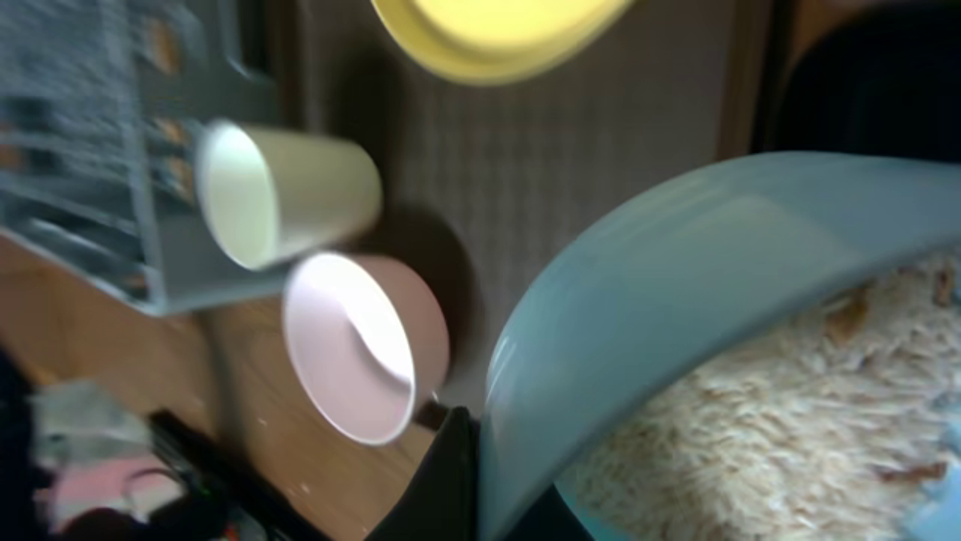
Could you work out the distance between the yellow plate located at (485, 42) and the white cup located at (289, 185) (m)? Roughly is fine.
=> 0.13
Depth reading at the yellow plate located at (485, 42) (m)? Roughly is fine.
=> 0.25
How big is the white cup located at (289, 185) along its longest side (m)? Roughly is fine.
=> 0.11
